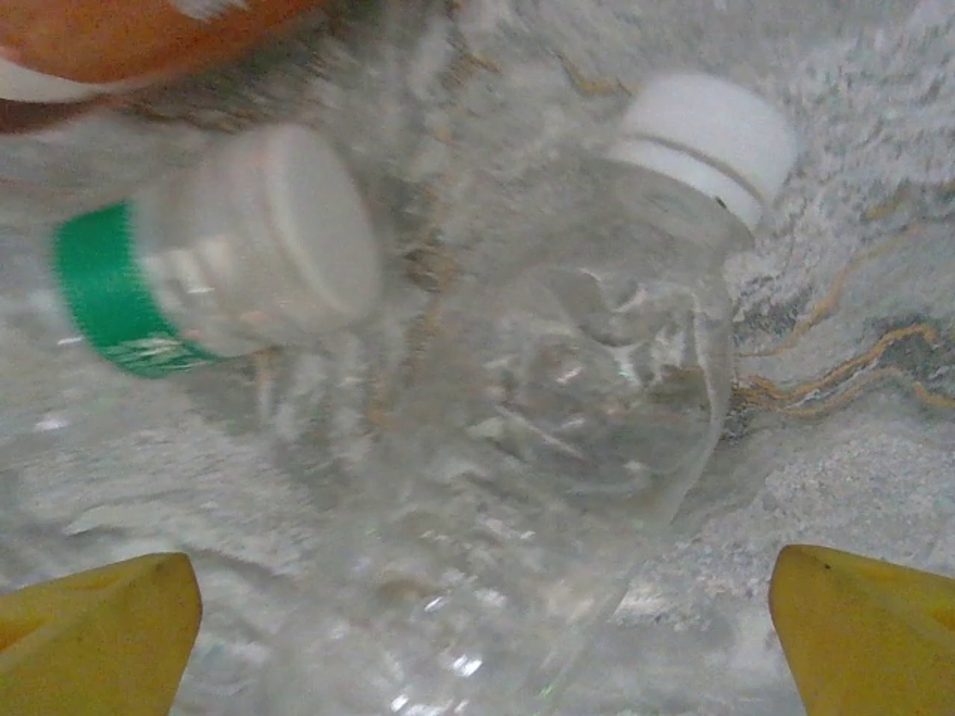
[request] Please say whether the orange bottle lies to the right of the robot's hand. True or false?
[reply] false
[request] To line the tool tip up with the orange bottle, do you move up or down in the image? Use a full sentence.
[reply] Aiming the end effector at the orange bottle requires, in the camera image, a move up.
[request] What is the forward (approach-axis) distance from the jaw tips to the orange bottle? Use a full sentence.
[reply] The orange bottle lies ahead of the gripper tips, along the gripper axis, by 1.8 inches.
